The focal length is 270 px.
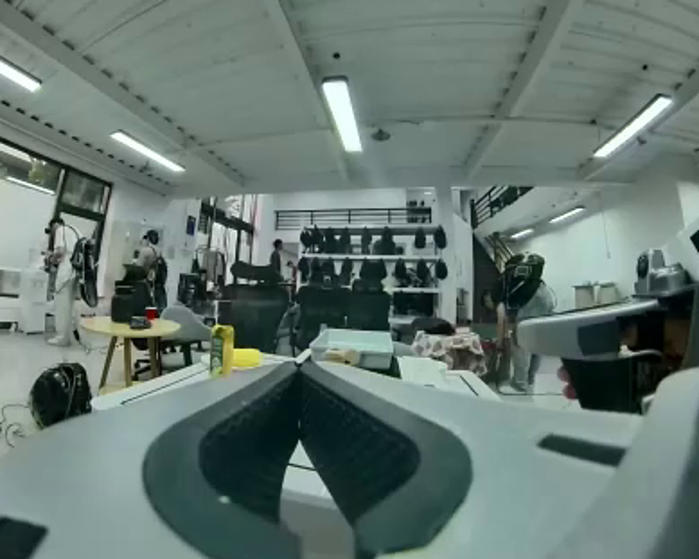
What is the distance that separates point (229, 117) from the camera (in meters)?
2.461

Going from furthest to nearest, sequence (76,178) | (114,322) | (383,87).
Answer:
(76,178), (383,87), (114,322)

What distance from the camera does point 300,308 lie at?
2.495m

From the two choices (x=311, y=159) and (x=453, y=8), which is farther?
(x=311, y=159)

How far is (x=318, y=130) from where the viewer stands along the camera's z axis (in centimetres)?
273.4

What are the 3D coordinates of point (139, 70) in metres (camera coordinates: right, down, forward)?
(-1.807, -1.833, 1.499)

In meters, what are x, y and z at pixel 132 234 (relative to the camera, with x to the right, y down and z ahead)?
(-3.398, -0.616, 3.381)

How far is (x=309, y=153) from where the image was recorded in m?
3.438

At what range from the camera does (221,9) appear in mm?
1142

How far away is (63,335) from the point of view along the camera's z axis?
2021mm

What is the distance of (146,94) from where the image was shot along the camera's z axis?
5.971 ft

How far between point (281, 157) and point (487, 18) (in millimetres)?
2953

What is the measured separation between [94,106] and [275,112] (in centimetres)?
214.6

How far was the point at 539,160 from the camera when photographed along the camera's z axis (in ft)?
11.301

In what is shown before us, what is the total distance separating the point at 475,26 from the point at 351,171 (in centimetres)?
282.9

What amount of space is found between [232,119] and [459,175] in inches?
129.58

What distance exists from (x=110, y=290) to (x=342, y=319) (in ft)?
11.852

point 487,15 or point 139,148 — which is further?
point 139,148

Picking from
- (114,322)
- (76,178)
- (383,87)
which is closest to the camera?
(114,322)

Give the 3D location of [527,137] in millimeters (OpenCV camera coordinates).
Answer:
(2269, -1626, 2890)

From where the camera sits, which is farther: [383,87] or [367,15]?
[383,87]

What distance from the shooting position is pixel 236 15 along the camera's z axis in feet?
3.986

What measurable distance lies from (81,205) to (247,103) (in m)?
3.219
